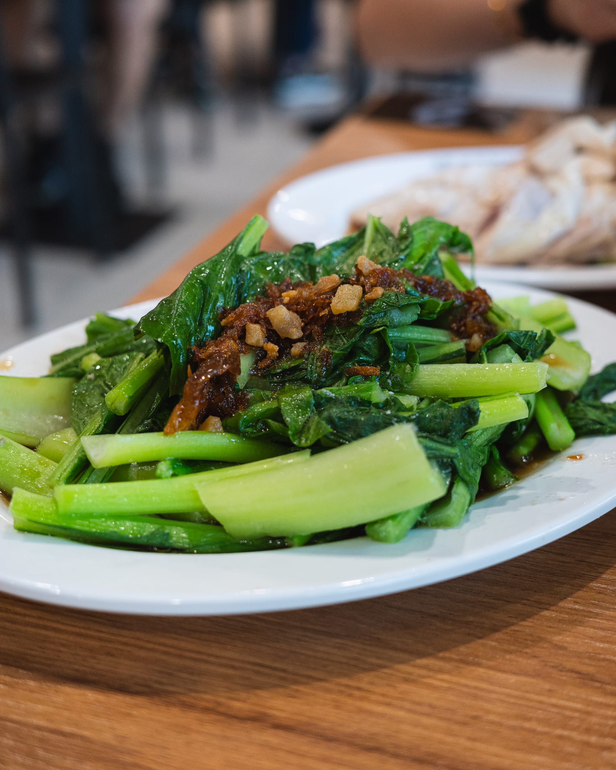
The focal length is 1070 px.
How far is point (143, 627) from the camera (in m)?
0.393
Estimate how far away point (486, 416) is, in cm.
42.2
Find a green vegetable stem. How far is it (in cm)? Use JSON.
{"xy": [152, 491], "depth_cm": 39.9}
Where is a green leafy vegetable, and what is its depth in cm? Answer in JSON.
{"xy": [200, 301], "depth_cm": 45.3}
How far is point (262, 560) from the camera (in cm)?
37.3
